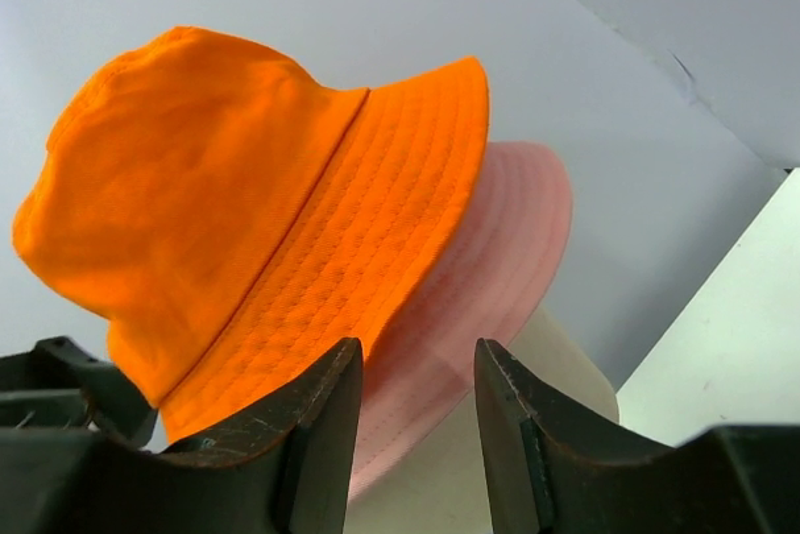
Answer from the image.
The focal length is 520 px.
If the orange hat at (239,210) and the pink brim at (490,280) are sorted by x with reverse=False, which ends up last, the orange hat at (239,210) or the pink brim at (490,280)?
the pink brim
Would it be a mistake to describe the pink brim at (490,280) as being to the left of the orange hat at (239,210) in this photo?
yes
